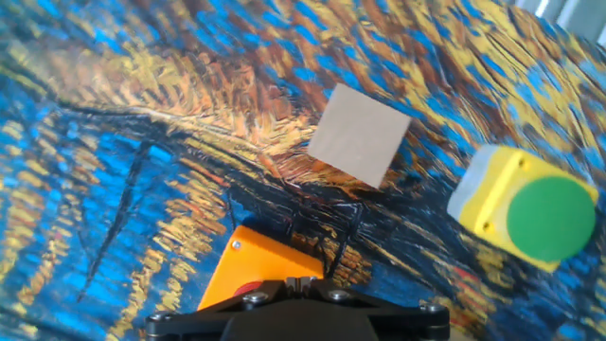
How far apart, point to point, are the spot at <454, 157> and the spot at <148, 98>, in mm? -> approximately 271 mm
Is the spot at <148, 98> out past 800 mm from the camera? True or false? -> false
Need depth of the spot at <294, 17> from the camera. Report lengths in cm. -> approximately 36.0 cm
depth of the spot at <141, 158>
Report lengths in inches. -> approximately 14.8 in
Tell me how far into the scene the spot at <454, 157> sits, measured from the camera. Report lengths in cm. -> approximately 37.2 cm
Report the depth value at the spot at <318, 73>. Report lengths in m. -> approximately 0.365 m
